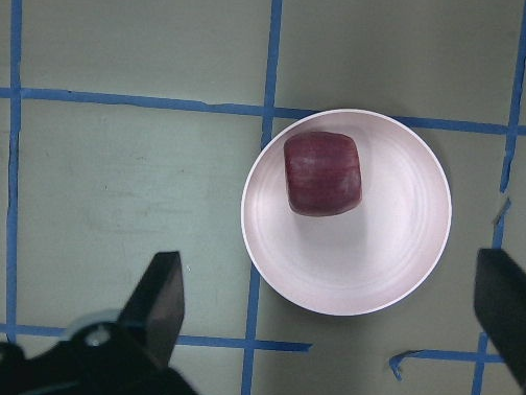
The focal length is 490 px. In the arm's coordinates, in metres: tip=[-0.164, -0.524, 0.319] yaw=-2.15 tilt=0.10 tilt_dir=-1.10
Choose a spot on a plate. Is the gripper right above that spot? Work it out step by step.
Plate: at (354, 262)
Spot straight below the gripper: (298, 160)
Gap right in the image: about 0.056 m
Gap up in the image: about -0.113 m
Image right, in the arm's axes = (cos(yaw), sin(yaw)) = (cos(-2.15), sin(-2.15)) = (-0.547, -0.837)
Image up, in the arm's axes = (-sin(yaw), cos(yaw)) = (0.837, -0.547)
Move = gap right * image right + gap up * image up = 0.056 * (-0.547, -0.837) + (-0.113) * (0.837, -0.547) = (-0.125, 0.015) m
Target = tip + move = (-0.164, -0.524) + (-0.125, 0.015) = (-0.289, -0.509) m
Distance to move = sqrt((-0.125)^2 + 0.015^2) = 0.126 m
Lined up (within 0.02 m)? 0.126 >= 0.02, so no
